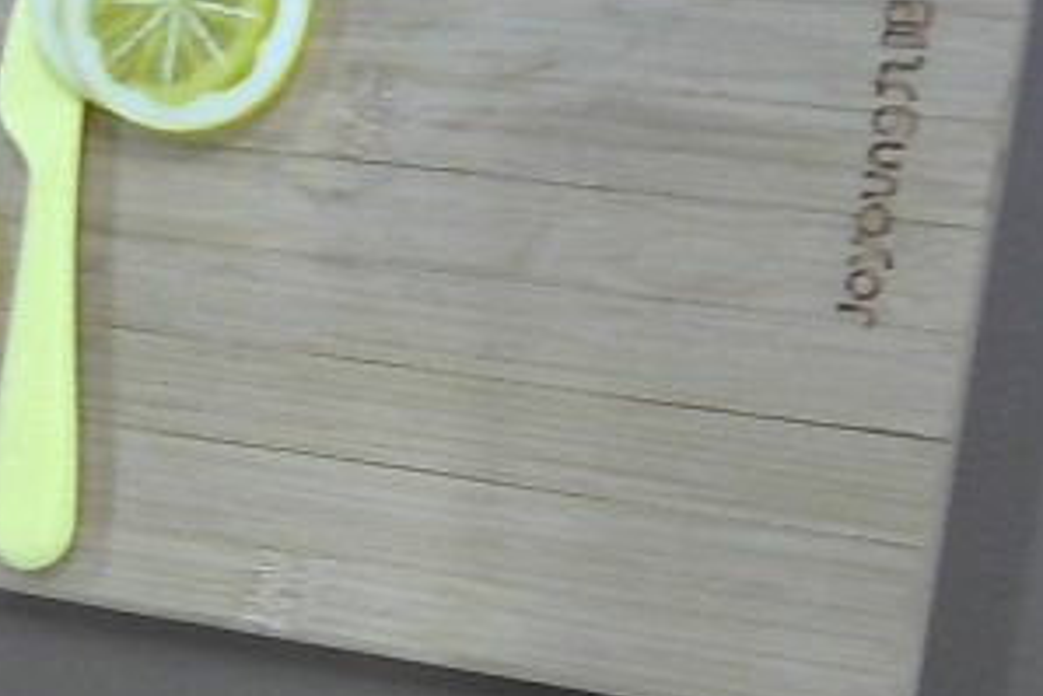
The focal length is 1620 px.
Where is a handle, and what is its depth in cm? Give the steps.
Position in the image: (36, 400)
Edges: (30, 568), (34, 173)
Size in pixels = sqrt((34 - 30)^2 + (568 - 173)^2) = 395 px
Actual size: about 9.2 cm
Depth = focal length * actual size / size in pixels = 1620 * 9.2 / 395 = 37.7 cm
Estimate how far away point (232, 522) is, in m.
0.368
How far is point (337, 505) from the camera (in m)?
0.363
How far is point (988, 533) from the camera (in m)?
0.347
